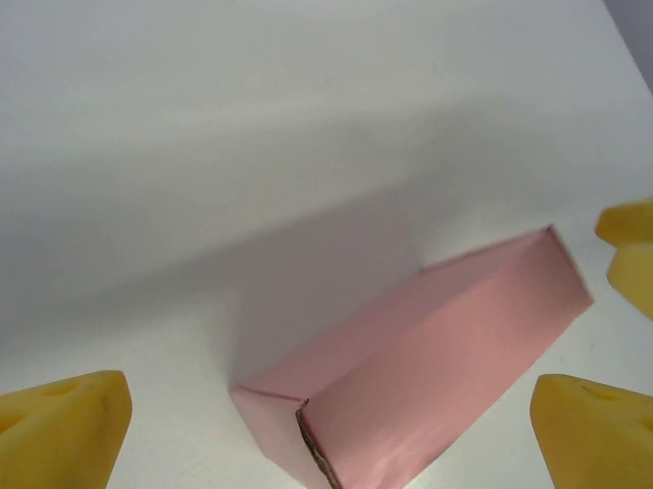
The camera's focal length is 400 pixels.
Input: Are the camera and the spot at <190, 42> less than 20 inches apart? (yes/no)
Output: Yes
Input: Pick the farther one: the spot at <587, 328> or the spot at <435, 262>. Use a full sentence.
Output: Seen from the camera, of the spot at <587, 328> and the spot at <435, 262> the further one is the spot at <587, 328>.
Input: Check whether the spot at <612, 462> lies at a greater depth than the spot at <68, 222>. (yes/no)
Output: No
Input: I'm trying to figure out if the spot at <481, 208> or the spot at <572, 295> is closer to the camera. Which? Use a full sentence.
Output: Between the spot at <481, 208> and the spot at <572, 295>, the one closer to the camera is the spot at <572, 295>.
